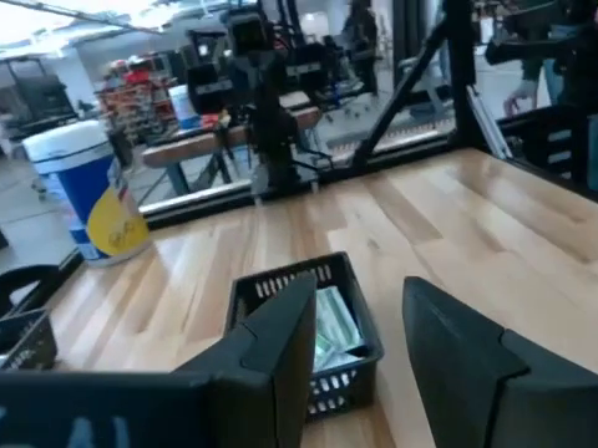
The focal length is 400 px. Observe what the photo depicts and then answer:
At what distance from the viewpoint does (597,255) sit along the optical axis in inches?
13.81

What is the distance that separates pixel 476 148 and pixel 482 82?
118mm

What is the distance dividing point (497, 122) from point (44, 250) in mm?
3660

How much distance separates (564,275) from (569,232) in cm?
8.2

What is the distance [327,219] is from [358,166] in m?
0.181

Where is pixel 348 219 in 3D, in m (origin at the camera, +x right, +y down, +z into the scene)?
(0.072, -0.006, 0.585)

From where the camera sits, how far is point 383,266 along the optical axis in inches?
17.35

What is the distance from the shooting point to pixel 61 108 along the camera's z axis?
4.259 metres

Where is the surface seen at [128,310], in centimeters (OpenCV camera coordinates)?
(-20.8, 10.7, 51.3)

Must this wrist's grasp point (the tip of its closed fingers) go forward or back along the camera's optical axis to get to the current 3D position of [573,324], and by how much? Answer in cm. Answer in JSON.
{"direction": "forward", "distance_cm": 17.8}

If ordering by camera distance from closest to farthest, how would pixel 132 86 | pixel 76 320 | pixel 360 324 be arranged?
pixel 360 324, pixel 76 320, pixel 132 86

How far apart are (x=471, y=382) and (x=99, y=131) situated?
0.670m

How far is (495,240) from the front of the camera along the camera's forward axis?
0.423 m

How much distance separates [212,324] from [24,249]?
12.658 feet

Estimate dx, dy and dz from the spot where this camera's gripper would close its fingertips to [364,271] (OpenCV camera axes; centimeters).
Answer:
(5.4, 3.3, 33.5)

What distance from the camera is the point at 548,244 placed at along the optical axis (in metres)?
0.387

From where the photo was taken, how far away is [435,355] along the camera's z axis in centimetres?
7.9

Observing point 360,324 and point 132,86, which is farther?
point 132,86

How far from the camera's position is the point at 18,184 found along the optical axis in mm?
4806

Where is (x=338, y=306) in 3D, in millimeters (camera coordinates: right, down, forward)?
(36, 74, 358)

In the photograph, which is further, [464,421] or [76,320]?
[76,320]

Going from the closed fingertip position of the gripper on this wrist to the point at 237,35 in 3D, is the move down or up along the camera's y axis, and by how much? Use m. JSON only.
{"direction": "up", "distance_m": 0.274}

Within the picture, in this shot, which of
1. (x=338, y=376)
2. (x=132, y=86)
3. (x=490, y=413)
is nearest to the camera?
(x=490, y=413)

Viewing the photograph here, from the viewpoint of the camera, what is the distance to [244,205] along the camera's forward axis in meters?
0.762

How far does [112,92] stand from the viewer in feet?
12.794

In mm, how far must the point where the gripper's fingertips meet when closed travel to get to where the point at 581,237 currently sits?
384

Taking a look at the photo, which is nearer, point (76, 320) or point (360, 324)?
point (360, 324)
